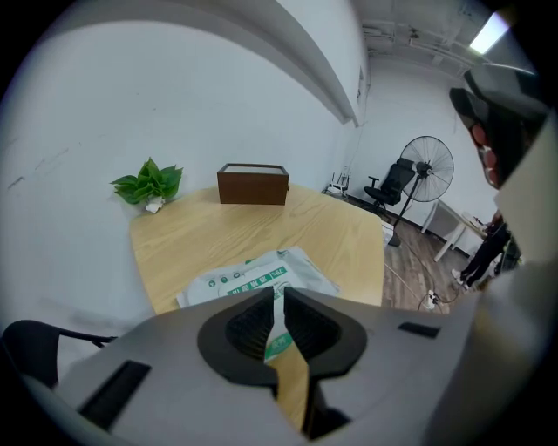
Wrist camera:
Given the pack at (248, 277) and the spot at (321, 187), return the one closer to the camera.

the pack at (248, 277)

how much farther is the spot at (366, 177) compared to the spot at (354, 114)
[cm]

90.5 cm

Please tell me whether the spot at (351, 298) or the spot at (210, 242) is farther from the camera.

the spot at (210, 242)

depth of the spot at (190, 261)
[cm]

21.2 cm

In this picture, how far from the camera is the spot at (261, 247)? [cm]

26.3 cm

